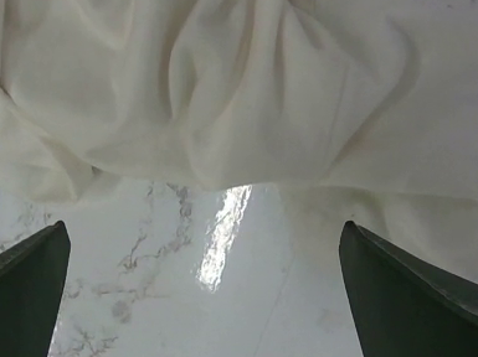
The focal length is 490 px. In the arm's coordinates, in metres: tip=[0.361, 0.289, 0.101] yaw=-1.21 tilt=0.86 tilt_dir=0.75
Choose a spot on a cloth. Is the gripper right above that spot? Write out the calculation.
Cloth: at (157, 32)
Spot straight below the gripper: (280, 199)
Offset right in the picture ≈ -0.039 m
Offset up in the picture ≈ 0.072 m
Picture right, in the arm's axes = (cos(yaw), sin(yaw)) = (cos(-1.21), sin(-1.21)) = (0.353, -0.936)
Picture up, in the arm's axes = (-sin(yaw), cos(yaw)) = (0.936, 0.353)
Move = offset right · picture right + offset up · picture up = -0.039 · (0.353, -0.936) + 0.072 · (0.936, 0.353) = (0.054, 0.062) m
Goal = tip + move = (0.361, 0.289) + (0.054, 0.062) = (0.415, 0.351) m
Length of the move = √(0.054² + 0.062²) = 0.082 m
Lined up (within 0.02 m)? 0.082 ≥ 0.02, so no
